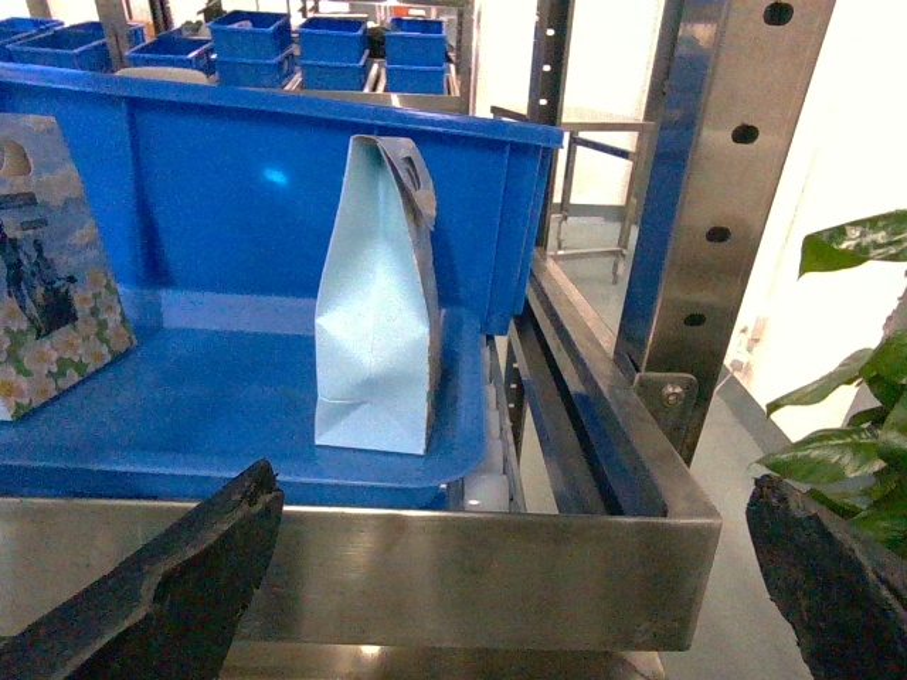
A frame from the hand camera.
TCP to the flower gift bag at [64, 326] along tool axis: 22cm
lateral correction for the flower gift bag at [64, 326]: Left
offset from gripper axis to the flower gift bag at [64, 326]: 26cm left / 9cm down
